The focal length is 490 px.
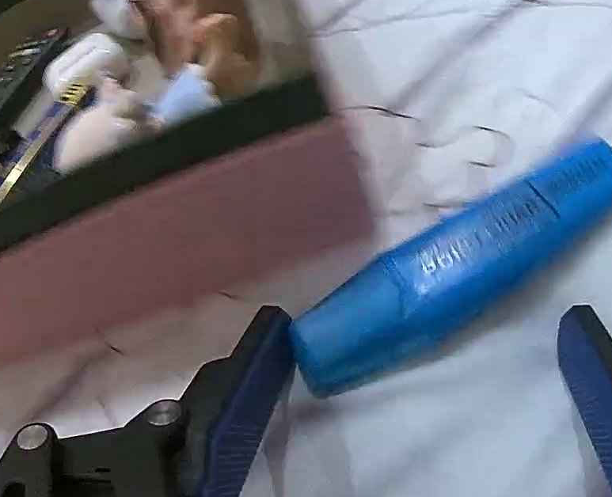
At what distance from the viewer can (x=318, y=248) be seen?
0.434ft

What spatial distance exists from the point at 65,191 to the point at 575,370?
4.71 inches

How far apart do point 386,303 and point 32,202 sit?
87 mm

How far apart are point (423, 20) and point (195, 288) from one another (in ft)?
0.47

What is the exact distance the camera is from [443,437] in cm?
10.5

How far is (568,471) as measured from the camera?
9.1 cm

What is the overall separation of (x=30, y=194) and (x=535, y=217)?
4.84 inches

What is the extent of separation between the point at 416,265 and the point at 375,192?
0.04 metres

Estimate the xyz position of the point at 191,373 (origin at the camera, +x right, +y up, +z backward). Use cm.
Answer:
(-3.3, -3.5, -13.4)

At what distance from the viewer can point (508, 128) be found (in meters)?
0.14

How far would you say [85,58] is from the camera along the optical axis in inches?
8.13

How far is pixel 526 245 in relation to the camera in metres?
0.11

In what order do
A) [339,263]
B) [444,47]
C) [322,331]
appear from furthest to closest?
[444,47] → [339,263] → [322,331]

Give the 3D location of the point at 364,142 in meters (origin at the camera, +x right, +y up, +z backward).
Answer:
(0.019, 0.035, -0.160)

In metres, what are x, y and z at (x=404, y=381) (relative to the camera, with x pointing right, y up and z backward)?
(0.023, -0.033, -0.115)

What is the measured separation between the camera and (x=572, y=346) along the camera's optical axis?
94mm

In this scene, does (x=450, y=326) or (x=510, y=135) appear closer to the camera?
(x=450, y=326)

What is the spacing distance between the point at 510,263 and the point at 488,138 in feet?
0.18

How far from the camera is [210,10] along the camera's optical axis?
0.16m

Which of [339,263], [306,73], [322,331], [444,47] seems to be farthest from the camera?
[444,47]

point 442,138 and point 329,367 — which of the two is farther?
point 442,138

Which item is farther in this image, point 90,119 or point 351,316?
point 90,119

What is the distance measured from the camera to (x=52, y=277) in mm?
119
